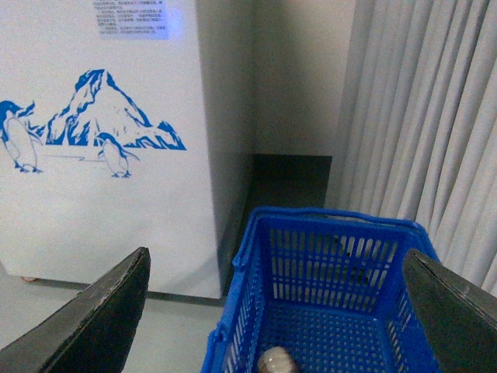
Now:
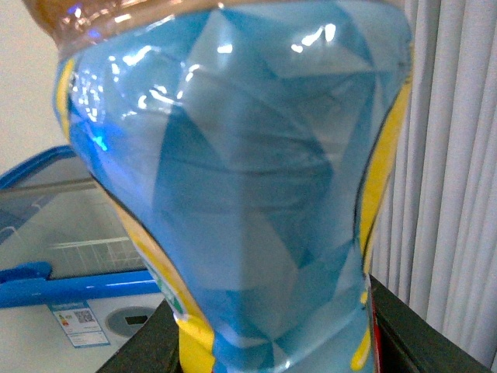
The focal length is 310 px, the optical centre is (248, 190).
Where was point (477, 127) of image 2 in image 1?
out of view
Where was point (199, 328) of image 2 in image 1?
moved
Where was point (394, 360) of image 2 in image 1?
on the gripper
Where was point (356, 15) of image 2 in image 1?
out of view
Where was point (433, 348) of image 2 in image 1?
on the gripper
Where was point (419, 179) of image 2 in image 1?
out of view
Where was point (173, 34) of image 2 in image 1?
out of view
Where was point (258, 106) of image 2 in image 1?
out of view
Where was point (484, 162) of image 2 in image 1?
out of view
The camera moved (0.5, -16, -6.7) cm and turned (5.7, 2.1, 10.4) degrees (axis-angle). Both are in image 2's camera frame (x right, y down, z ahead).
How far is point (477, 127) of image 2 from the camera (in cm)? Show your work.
Match in image 1: out of view, so can't triangulate
Estimated depth ~ 36.4 cm
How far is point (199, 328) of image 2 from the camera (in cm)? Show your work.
Match in image 1: it moved, so can't triangulate
Estimated depth ~ 6.5 cm
